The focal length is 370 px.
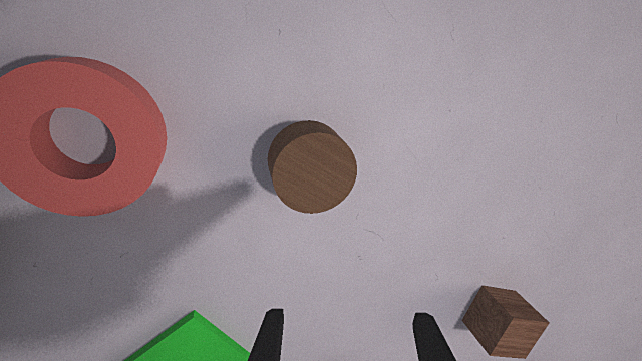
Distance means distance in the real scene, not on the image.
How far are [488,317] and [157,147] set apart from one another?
0.245m

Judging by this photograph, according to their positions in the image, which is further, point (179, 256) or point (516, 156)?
point (516, 156)

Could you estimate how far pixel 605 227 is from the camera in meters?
0.283

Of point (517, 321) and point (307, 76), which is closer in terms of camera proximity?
point (307, 76)

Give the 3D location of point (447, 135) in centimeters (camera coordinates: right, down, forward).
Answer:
(7.5, -2.6, 21.9)

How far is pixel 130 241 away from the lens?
0.654ft

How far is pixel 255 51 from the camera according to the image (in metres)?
0.176

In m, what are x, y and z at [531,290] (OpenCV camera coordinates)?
(0.166, 0.087, 0.292)

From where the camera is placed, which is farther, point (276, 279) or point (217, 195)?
point (276, 279)

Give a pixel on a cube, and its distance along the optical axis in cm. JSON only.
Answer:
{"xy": [504, 322], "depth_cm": 25.2}

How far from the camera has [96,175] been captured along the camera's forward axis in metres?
0.165

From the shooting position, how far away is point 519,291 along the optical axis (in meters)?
0.290

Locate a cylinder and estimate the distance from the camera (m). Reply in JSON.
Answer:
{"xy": [311, 166], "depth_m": 0.180}

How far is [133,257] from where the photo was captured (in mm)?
203

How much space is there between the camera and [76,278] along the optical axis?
0.200 meters

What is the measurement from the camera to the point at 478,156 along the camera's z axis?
9.06 inches

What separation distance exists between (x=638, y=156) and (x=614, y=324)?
0.173 meters

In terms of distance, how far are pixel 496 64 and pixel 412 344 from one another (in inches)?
8.22

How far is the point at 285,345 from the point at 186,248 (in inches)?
4.05
